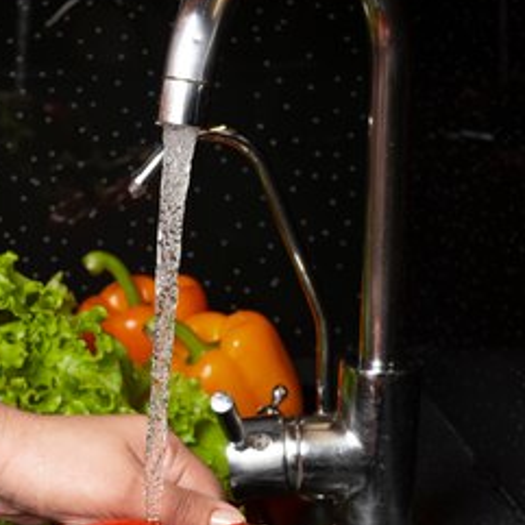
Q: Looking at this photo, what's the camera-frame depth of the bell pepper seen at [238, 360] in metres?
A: Approx. 1.34 m
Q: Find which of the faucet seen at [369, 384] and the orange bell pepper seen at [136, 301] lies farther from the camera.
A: The orange bell pepper
